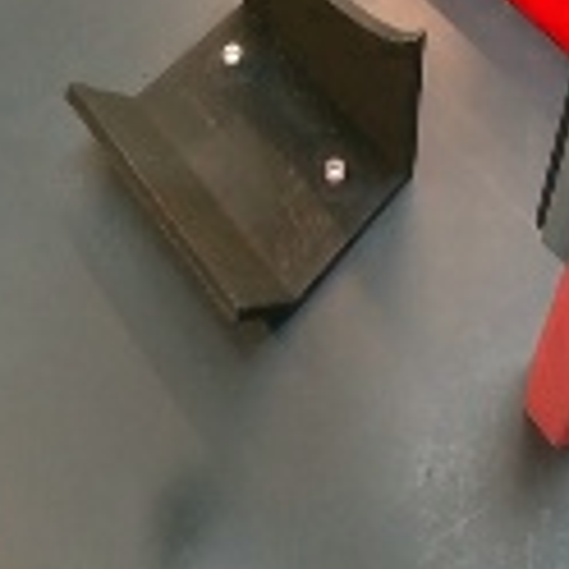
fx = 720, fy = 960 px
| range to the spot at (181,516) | 29.1 centimetres |
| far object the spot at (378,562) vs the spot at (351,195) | the spot at (351,195) |
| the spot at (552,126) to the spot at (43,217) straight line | 24.7 centimetres |
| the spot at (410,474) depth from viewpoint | 28.7 centimetres |
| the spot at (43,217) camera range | 34.7 centimetres |
